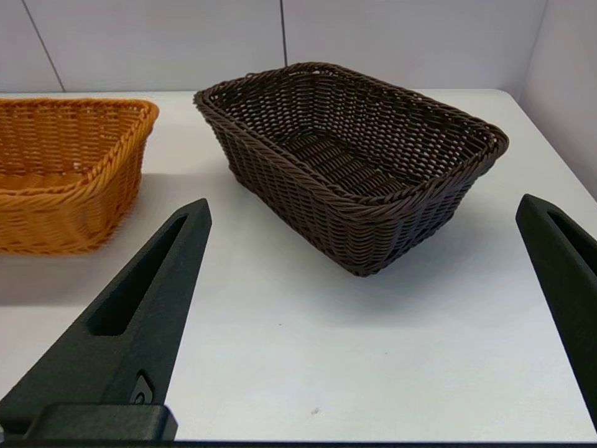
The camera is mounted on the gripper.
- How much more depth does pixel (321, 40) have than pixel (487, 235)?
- about 0.248 m
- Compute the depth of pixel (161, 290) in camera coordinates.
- about 0.089 m
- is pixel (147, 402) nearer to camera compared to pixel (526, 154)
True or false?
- true
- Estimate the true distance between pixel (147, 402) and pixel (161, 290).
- about 0.022 m
